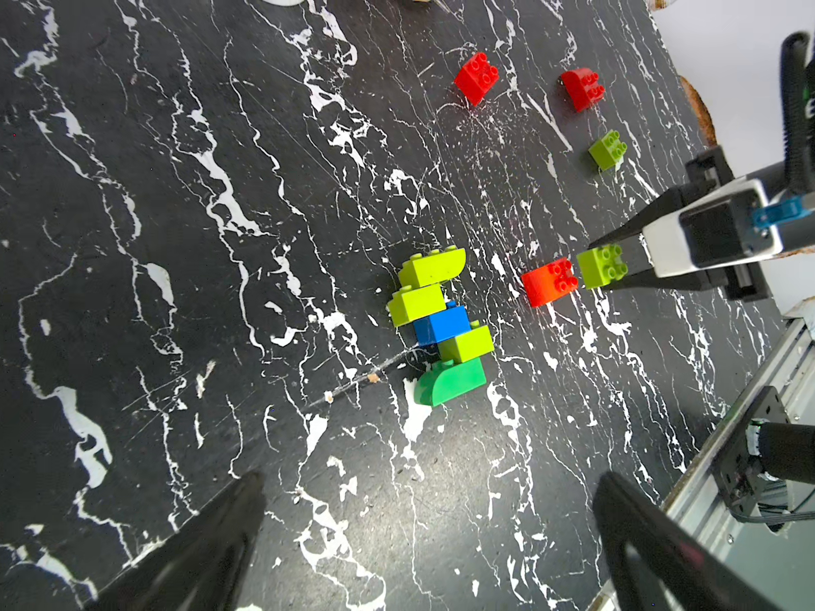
| the lime green lego brick located at [435, 268] depth (from camera) | 10 inches |
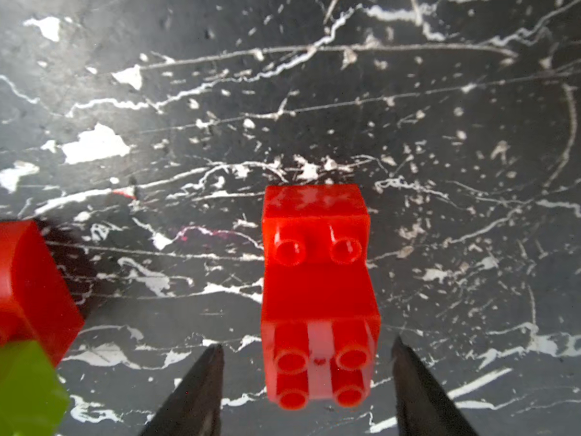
| the red curved plastic brick located at [321, 317] depth (from camera) | 3 inches |
